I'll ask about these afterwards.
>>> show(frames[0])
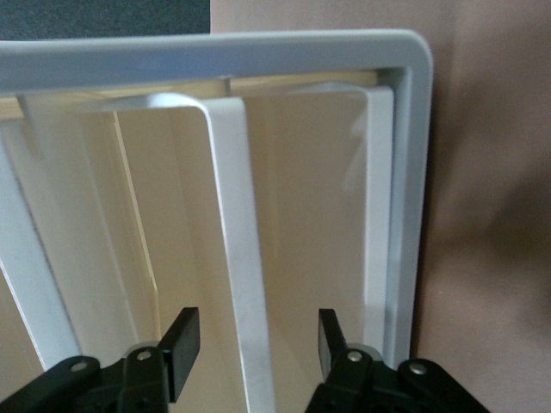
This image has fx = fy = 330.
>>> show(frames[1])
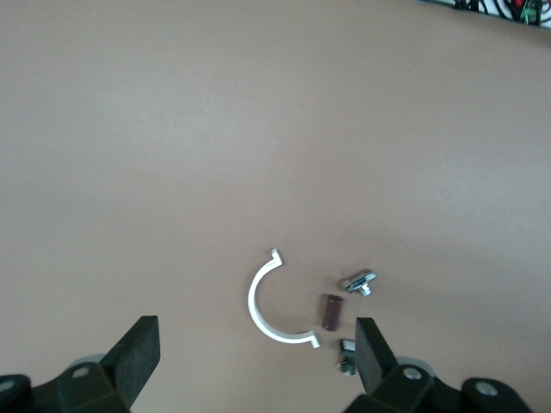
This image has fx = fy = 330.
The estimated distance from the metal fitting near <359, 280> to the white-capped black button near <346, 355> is 0.14 m.
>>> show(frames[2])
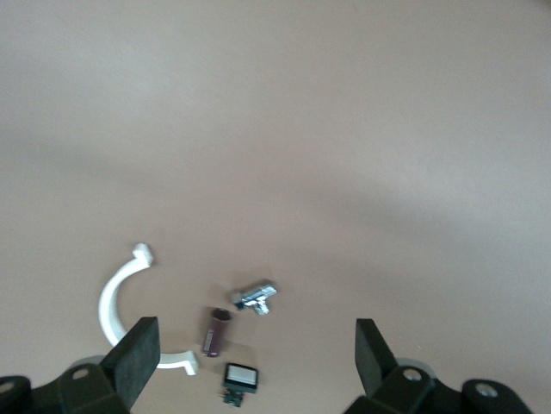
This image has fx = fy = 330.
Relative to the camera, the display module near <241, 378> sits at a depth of 0.48 m.
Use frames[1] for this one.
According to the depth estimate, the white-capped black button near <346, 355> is 0.61 m from the camera.
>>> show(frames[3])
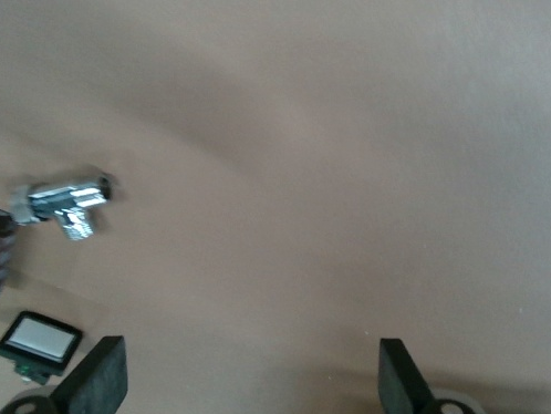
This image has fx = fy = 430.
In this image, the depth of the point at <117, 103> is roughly 0.25 m.
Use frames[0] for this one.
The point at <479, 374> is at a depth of 0.14 m.
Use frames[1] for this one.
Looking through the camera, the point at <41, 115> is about 0.63 m away.
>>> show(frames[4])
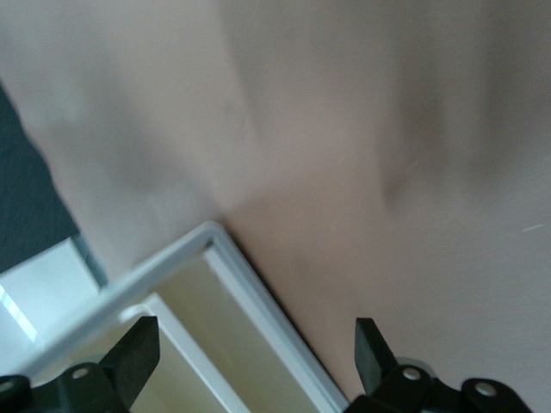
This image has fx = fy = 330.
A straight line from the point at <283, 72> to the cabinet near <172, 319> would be 0.19 m long.
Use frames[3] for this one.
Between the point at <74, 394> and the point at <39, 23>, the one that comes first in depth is the point at <74, 394>.
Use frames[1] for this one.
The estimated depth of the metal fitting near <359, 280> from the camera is 0.61 m.
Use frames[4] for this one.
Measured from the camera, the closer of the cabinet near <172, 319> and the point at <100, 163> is the cabinet near <172, 319>.
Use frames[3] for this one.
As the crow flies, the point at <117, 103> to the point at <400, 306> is 0.24 m.
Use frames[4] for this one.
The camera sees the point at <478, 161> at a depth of 0.15 m.
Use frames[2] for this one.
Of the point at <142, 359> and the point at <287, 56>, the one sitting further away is the point at <287, 56>.
